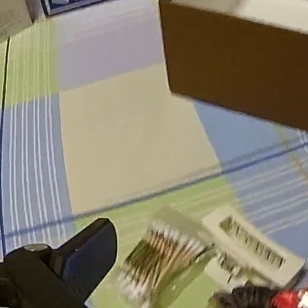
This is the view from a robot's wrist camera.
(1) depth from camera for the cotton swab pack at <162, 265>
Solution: Approximately 0.321 m.
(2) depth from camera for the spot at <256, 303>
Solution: Approximately 0.285 m.
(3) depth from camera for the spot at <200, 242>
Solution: Approximately 0.337 m.
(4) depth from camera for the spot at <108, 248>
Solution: Approximately 0.139 m.
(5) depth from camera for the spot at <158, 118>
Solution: Approximately 0.459 m.
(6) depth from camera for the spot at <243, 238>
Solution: Approximately 0.336 m.
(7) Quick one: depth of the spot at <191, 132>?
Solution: Approximately 0.440 m.
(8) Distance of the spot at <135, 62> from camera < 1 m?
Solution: Yep.
